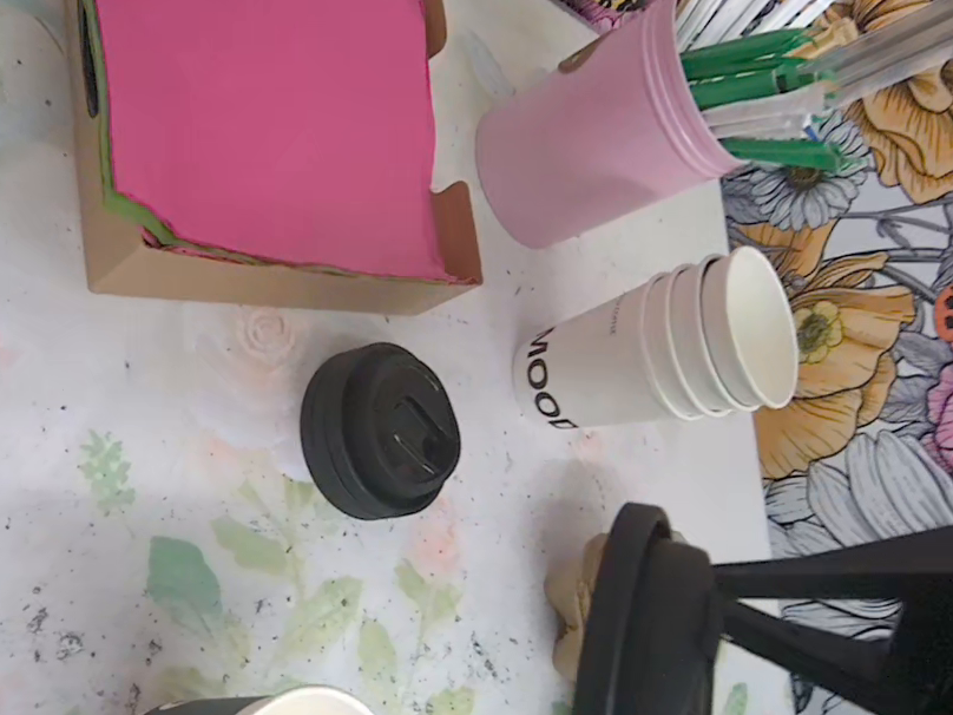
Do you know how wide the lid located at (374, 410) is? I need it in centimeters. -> Around 9 centimeters, I'd say.
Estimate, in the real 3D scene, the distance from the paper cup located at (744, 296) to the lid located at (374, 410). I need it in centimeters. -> Looks like 22 centimeters.
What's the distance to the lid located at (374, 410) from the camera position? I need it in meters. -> Looks like 0.40 meters.
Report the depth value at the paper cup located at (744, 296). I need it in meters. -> About 0.44 meters.
